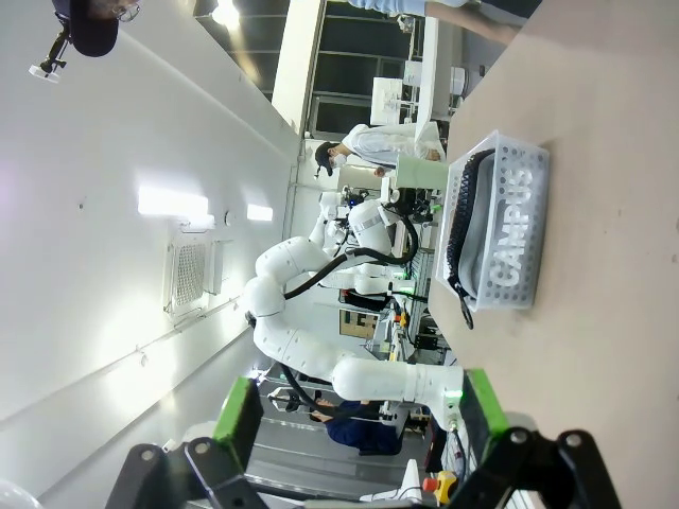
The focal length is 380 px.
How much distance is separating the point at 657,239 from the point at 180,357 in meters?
3.374

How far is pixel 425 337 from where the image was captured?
2497 mm

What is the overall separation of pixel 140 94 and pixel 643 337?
2748mm

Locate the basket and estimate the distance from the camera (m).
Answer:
(514, 278), 0.420 m

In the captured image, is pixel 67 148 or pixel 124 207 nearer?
pixel 67 148

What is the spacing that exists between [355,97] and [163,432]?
5.328m

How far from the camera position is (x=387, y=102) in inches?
182.51

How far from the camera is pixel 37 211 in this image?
1.478 metres

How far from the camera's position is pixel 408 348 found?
247.6 centimetres

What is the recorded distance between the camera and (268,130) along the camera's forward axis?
470.6 cm

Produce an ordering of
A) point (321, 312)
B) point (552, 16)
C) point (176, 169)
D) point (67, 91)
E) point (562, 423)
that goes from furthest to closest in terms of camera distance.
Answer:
1. point (321, 312)
2. point (176, 169)
3. point (67, 91)
4. point (552, 16)
5. point (562, 423)

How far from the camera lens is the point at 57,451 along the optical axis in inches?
61.17

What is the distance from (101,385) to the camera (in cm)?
201.7

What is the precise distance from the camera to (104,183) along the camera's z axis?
77.70 inches

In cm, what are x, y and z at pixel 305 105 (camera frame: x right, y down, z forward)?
(-54.9, -243.3, 559.9)

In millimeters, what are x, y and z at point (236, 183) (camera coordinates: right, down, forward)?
(-1124, -844, 3971)

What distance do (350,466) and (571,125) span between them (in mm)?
3837

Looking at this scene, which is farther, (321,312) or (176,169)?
(321,312)
